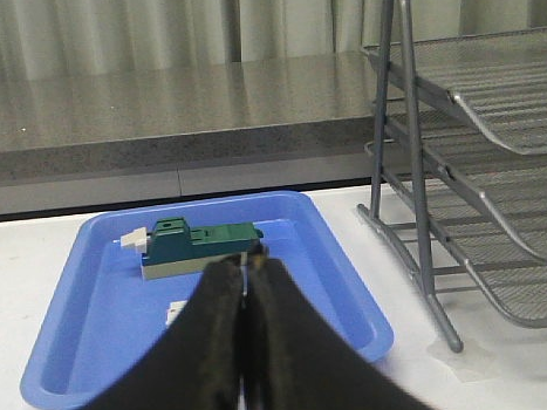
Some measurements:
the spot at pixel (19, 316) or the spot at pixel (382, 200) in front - the spot at pixel (19, 316)
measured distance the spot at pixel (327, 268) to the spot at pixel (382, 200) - 0.200 m
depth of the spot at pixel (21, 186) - 0.729 m
